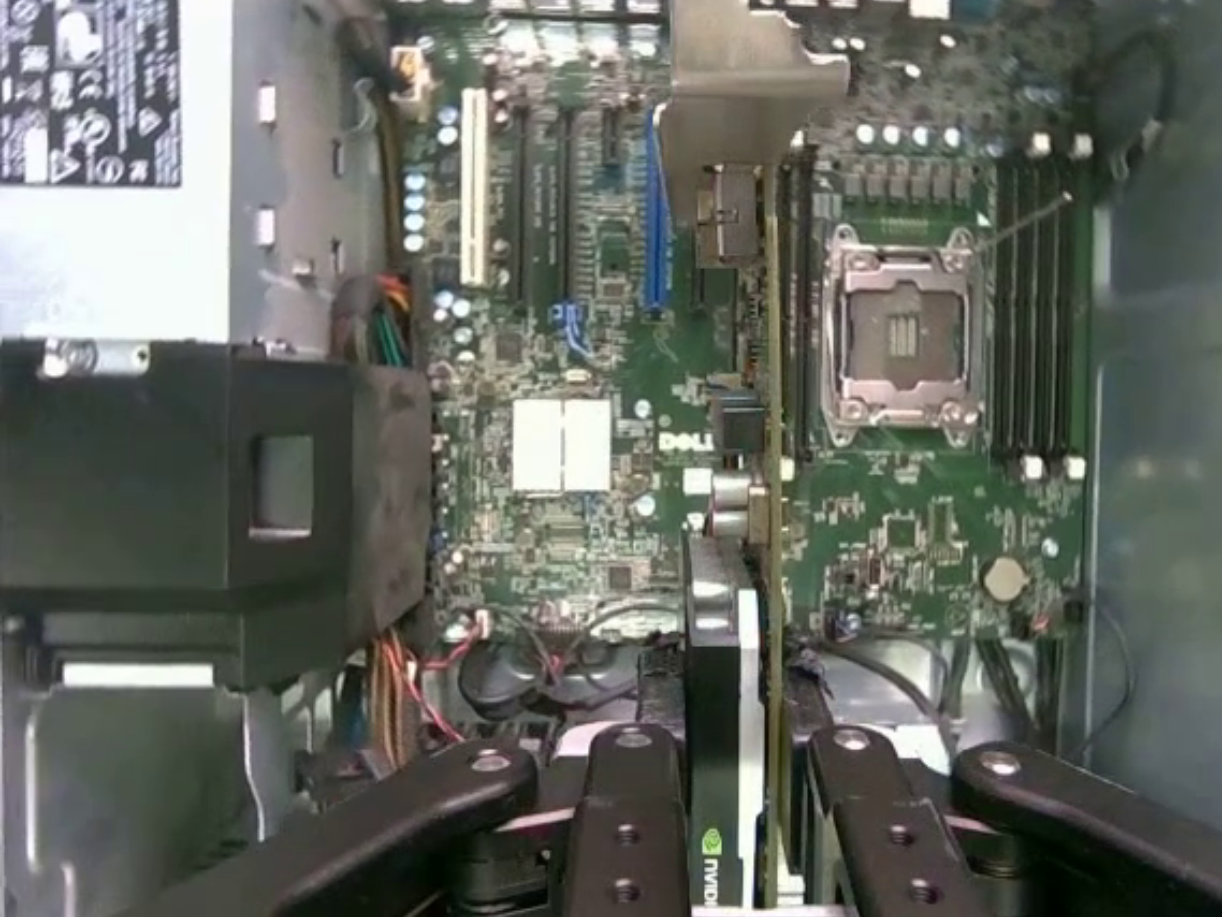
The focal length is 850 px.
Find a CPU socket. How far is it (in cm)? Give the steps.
Location: (905, 308)
Edge pixels: (902, 248), (902, 426)
Apparent size = 426 - 248 = 178 px
Real size ≈ 8.3 cm
Distance from the camera = focal length * real size / apparent size = 850 * 8.3 / 178 = 39.6 cm
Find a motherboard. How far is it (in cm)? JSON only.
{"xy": [585, 346], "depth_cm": 38.8}
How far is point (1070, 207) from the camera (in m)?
0.398
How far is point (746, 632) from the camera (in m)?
0.132
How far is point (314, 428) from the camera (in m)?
0.260
